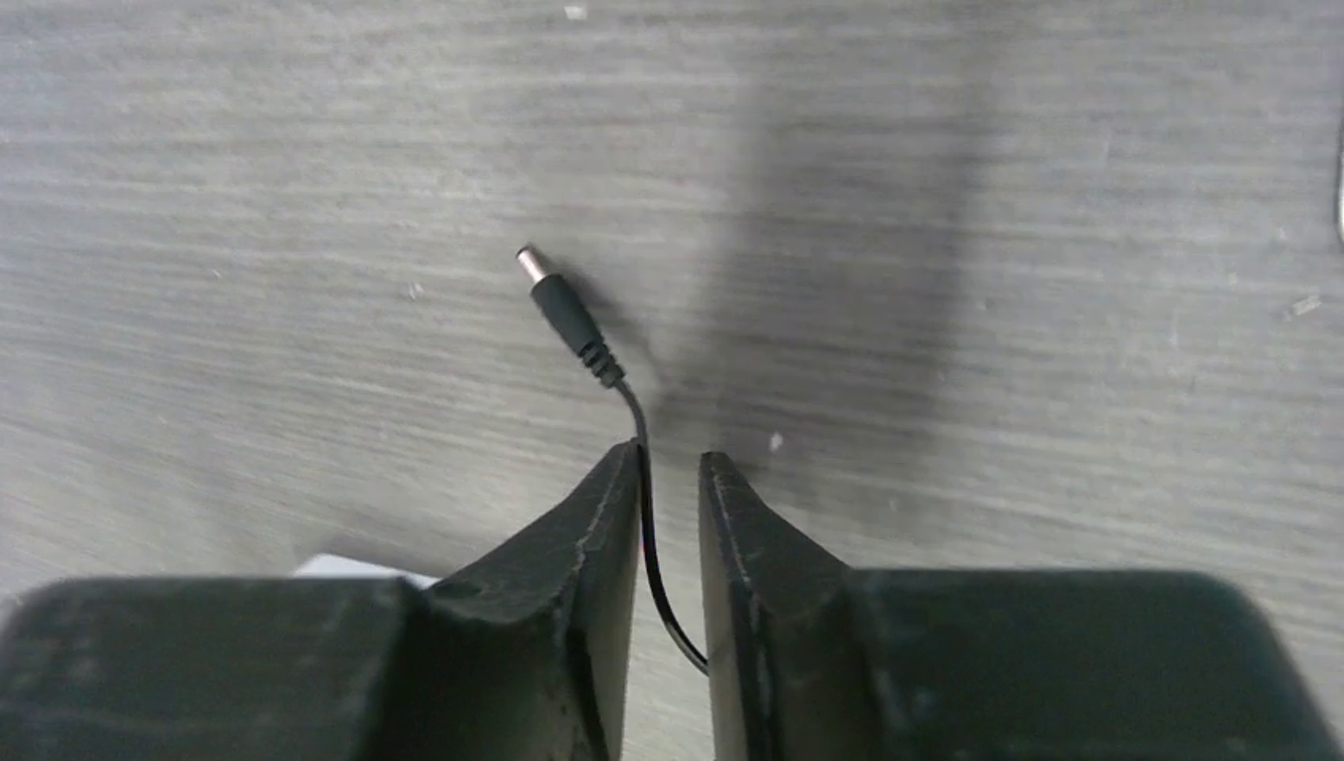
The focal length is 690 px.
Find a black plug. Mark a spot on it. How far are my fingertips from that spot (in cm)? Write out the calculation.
Where the fingertips would meet: at (661, 460), depth ≈ 14.9 cm
Black plug: at (557, 300), depth ≈ 14.6 cm
Forward = object depth - fingertip depth = 14.6 - 14.9 = -0.3 cm
Right of the fingertips ≈ -2.2 cm
Down from the fingertips ≈ -3.4 cm
Straight-line distance = √(forward² + right² + down²) = √((-0.3)² + (-2.2)² + (-3.4)²) = 4.1 cm
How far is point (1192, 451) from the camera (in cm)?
11.4
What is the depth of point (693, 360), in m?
0.144
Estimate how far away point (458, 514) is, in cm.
19.4
